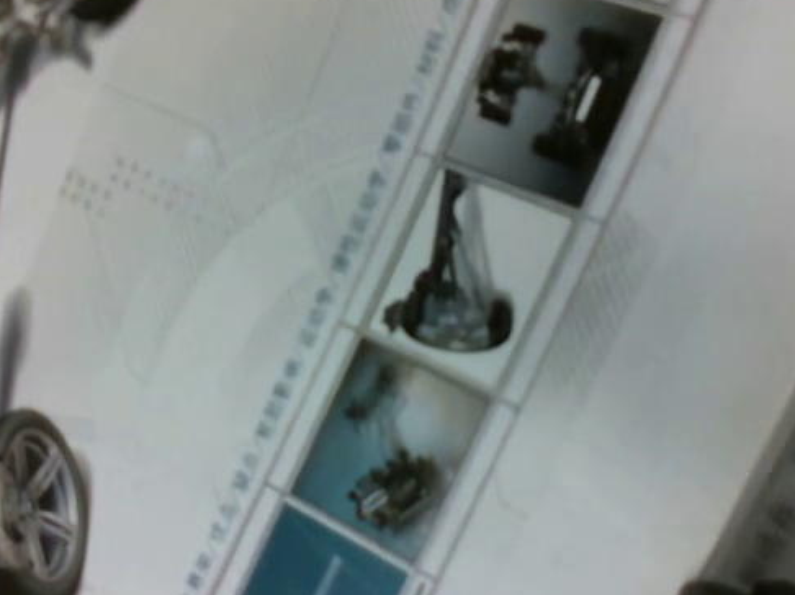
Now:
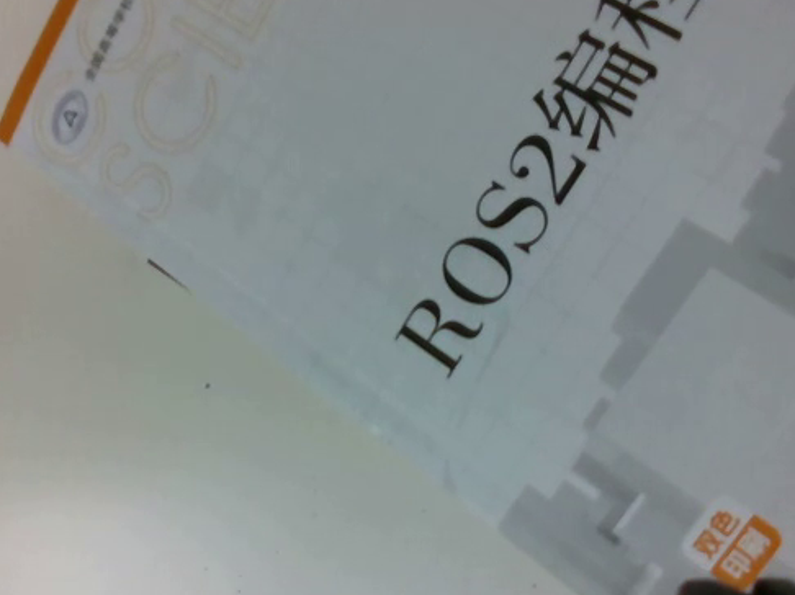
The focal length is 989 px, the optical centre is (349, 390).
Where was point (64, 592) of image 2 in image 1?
out of view
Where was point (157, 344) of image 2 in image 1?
out of view
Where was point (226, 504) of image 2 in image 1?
out of view
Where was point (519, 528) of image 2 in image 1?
out of view
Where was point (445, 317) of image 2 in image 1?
out of view
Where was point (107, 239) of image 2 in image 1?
out of view
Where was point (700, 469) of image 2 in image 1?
out of view
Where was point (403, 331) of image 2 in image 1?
out of view
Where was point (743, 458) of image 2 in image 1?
out of view
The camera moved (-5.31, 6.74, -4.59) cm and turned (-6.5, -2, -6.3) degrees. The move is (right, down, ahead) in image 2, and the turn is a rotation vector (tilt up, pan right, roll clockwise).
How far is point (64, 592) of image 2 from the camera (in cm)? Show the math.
Match in image 1: out of view, so can't triangulate
Estimated depth ≈ 30.4 cm
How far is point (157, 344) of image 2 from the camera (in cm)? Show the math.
Match in image 1: out of view, so can't triangulate
Estimated depth ≈ 29.0 cm
